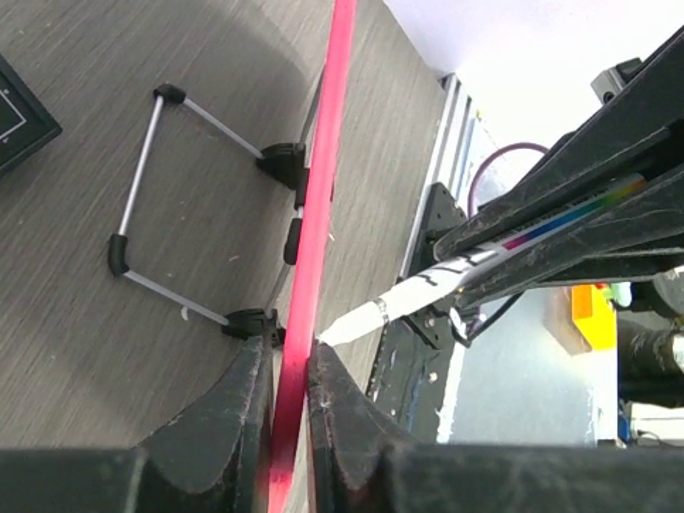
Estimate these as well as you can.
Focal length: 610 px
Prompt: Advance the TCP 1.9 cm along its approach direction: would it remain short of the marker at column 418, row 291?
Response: yes

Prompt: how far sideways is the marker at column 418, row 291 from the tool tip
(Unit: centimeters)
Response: right by 4.1 cm

